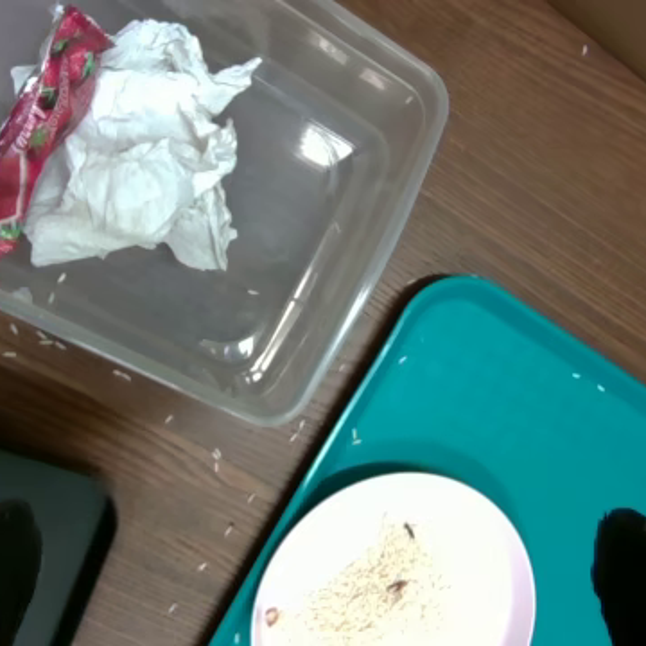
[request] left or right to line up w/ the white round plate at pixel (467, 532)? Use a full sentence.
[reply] In the photo, the white round plate at pixel (467, 532) is found to the right of the gripper.
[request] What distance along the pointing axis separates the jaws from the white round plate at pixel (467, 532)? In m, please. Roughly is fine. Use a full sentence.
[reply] The gripper's remaining advance to be level with the white round plate at pixel (467, 532) is 0.21 m.
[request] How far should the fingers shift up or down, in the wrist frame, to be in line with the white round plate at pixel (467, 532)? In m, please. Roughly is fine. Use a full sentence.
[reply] The gripper's vertical error to the white round plate at pixel (467, 532), expressed in its own frame, is 0.22 m down.
